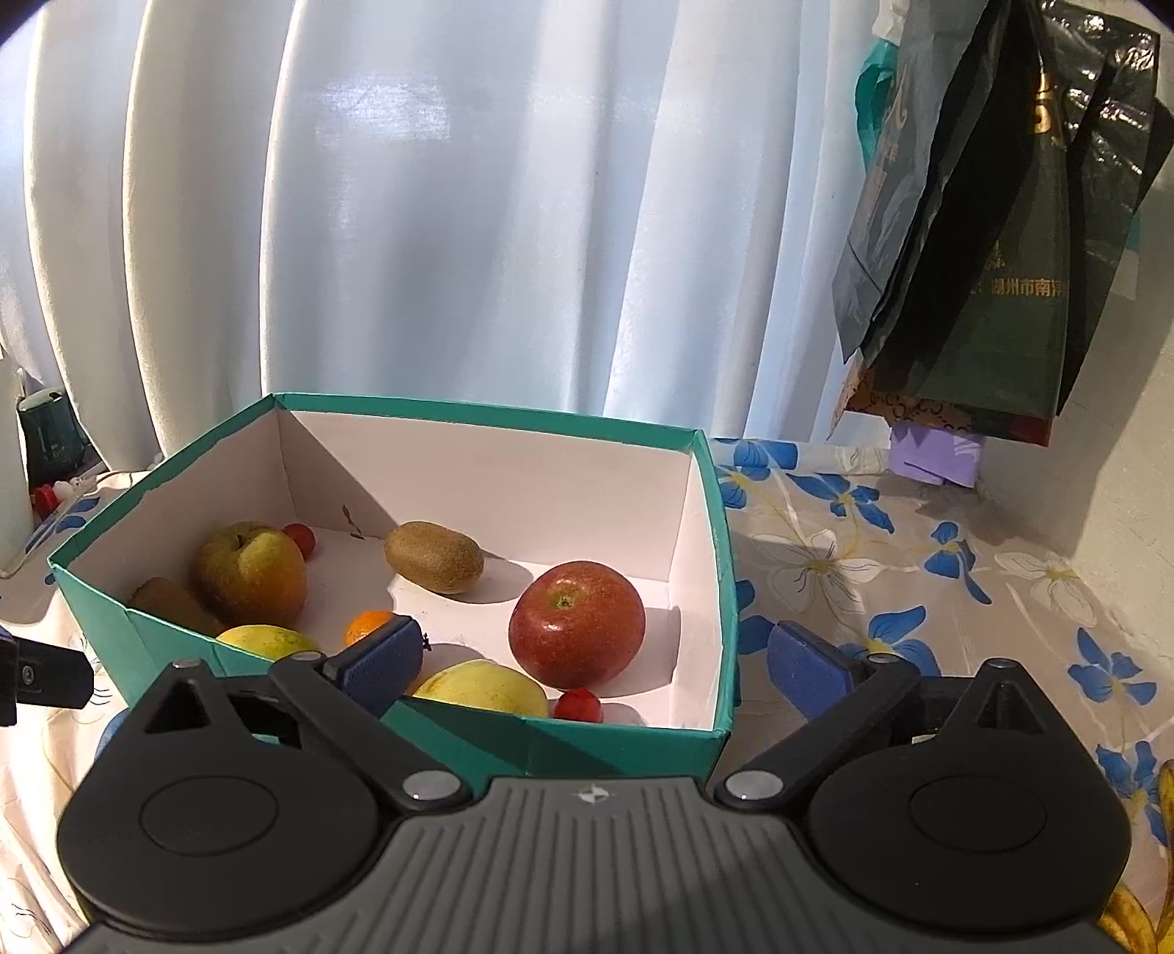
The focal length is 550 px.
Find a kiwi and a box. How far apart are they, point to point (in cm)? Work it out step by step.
Kiwi: pixel (438, 558), depth ≈ 30.3 cm
Box: pixel (544, 488), depth ≈ 32.8 cm
Gap across the image ≈ 7.1 cm
Depth gap = 32.8 − 30.3 = 2.5 cm
Distance = √(gap across the image² + depth gap²) = √(7.1² + 2.5²) = 7.5 cm
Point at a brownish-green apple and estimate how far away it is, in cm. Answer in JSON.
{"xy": [250, 571], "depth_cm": 24.2}
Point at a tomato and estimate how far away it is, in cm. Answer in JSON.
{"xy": [580, 704], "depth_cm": 23.7}
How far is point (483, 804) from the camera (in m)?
0.05
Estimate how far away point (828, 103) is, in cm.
37.6
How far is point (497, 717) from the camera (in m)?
0.13
